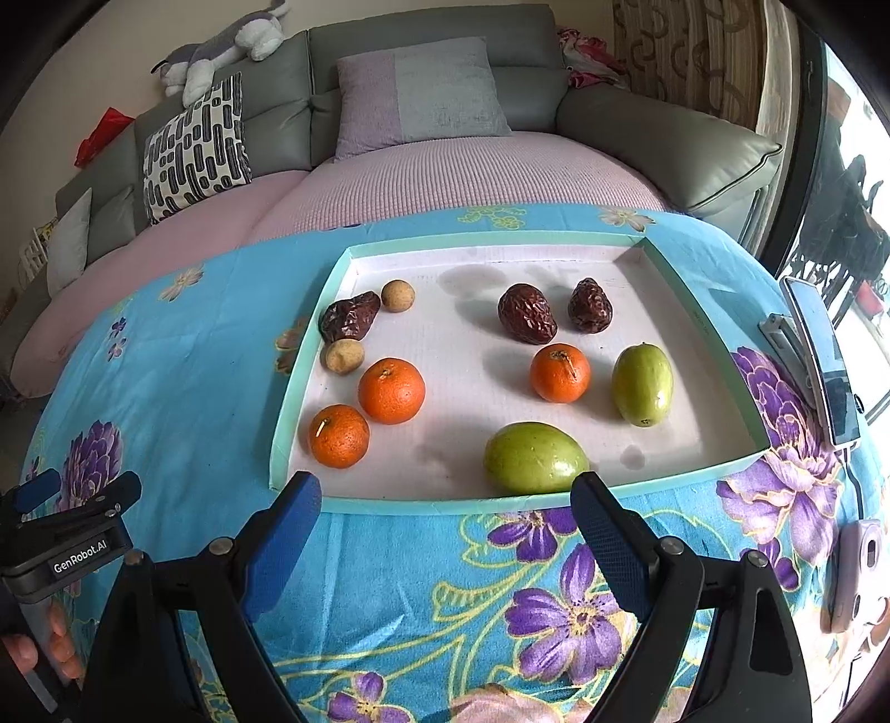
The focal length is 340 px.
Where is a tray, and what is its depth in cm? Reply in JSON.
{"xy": [421, 465], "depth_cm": 18.5}
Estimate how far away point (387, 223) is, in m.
0.374
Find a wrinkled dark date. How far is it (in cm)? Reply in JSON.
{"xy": [350, 317], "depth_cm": 22.5}
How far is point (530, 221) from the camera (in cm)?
34.5
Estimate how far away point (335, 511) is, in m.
0.164
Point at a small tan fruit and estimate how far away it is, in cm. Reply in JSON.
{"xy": [344, 355], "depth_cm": 21.6}
